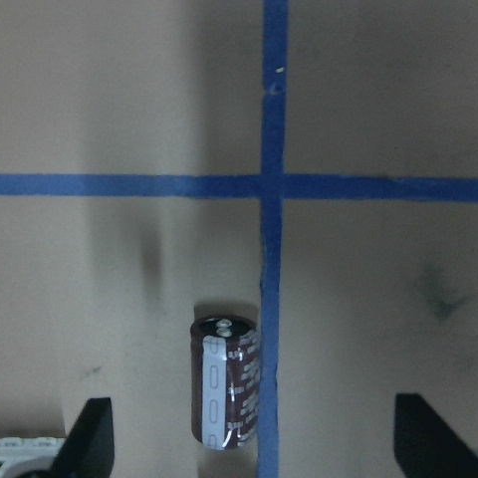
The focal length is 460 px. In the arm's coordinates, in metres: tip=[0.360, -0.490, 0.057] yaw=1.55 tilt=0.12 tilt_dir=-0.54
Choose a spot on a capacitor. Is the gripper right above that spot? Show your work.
Capacitor: pixel (226, 382)
Going straight down, the gripper lands at: (248, 356)
Error right in the picture ≈ -0.010 m
Error up in the picture ≈ -0.010 m
Picture right, in the arm's axes = (cos(yaw), sin(yaw)) = (cos(1.55), sin(1.55)) = (0.021, 1.000)
Picture up, in the arm's axes = (-sin(yaw), cos(yaw)) = (-1.000, 0.021)
Move = error right × picture right + error up × picture up = -0.010 × (0.021, 1.000) + (-0.010) × (-1.000, 0.021) = (0.010, -0.010) m
New position = tip + move = (0.360, -0.490) + (0.010, -0.010) = (0.370, -0.500) m
Distance to move = √(0.010² + (-0.010)²) = 0.014 m
Lined up (within 0.02 m)? 0.014 < 0.02, so yes
